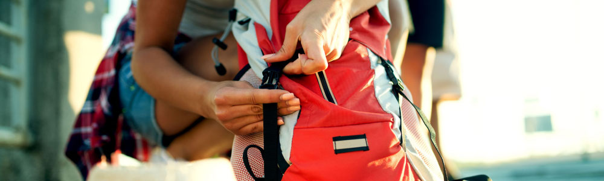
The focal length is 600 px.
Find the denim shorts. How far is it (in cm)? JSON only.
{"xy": [138, 105], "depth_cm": 105.1}
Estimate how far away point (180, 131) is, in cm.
106.0
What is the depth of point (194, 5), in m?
1.075
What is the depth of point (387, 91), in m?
0.792
